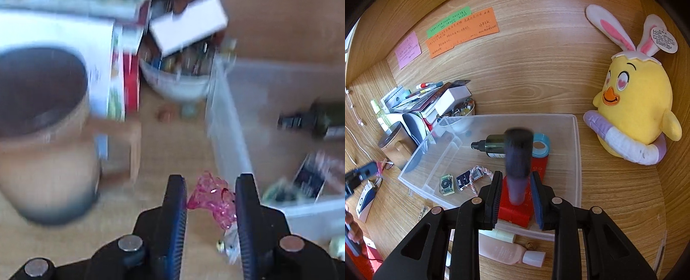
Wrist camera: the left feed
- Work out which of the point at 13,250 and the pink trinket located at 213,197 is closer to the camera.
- The pink trinket located at 213,197 is closest.
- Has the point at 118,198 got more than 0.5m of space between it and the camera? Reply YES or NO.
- NO
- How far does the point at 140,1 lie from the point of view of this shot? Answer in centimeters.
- That's 23.4cm.
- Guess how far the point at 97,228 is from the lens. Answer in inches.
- Somewhere near 9.5in.
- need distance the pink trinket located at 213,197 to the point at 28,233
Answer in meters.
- Straight line: 0.178m.
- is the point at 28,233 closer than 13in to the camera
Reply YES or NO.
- YES
